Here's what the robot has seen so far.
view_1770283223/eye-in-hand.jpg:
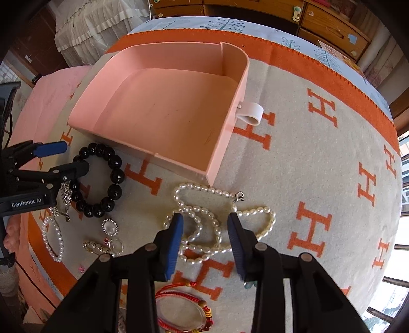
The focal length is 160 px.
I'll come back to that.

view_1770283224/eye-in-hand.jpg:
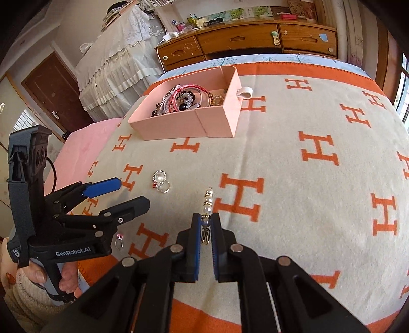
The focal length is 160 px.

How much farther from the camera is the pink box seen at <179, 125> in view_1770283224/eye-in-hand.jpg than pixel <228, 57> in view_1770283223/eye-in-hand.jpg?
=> 0.079 m
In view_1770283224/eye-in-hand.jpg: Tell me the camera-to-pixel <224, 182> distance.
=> About 0.164 m
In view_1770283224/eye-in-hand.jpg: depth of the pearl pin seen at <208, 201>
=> About 0.132 m
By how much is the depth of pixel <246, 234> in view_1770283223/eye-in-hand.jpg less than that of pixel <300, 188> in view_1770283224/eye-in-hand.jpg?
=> 0.040 m
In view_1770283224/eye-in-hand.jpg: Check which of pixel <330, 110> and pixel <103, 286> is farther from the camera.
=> Pixel <330, 110>
